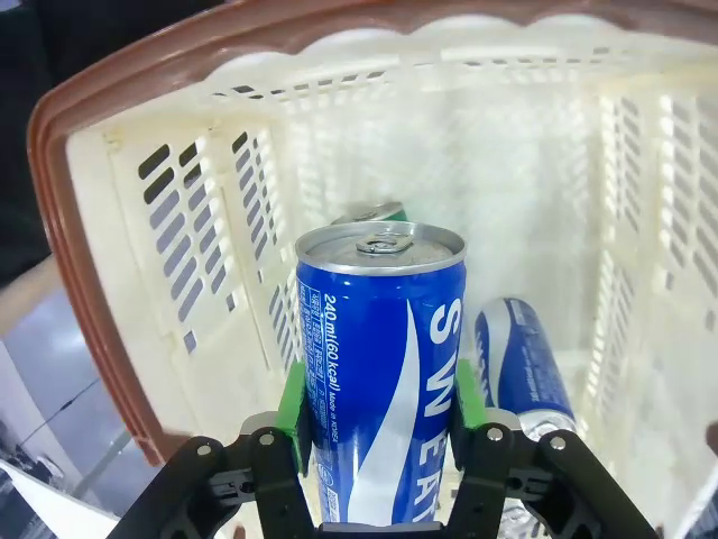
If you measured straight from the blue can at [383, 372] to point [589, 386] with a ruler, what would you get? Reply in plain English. The straight-line distance between the blue can at [383, 372] and point [589, 386] is 27.0 cm.
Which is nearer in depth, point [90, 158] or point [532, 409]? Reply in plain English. Looking at point [90, 158] and point [532, 409], what sits nearer the lens is point [90, 158].
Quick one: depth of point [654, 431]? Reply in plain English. In this image, the depth of point [654, 431] is roughly 16.7 cm.
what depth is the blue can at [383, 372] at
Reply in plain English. Measured from the camera, the blue can at [383, 372] is 10.9 cm away.
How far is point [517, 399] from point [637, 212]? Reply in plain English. The vector from point [517, 399] to point [637, 212] has a length of 12.6 cm.
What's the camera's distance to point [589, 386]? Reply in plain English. The range from the camera to point [589, 386] is 29.3 cm.
